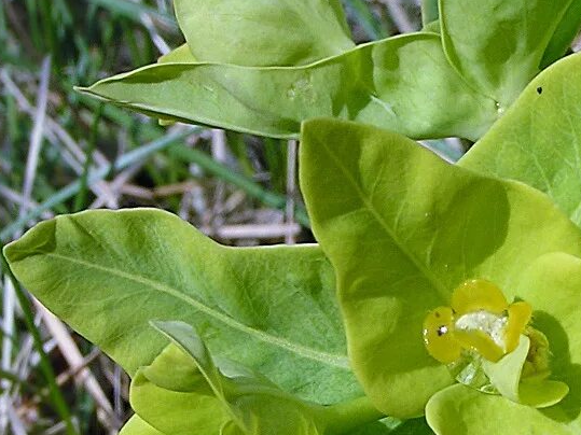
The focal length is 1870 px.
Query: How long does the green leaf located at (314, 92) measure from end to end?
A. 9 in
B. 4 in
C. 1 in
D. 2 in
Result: C
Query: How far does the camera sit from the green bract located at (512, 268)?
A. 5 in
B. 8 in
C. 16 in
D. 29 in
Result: A
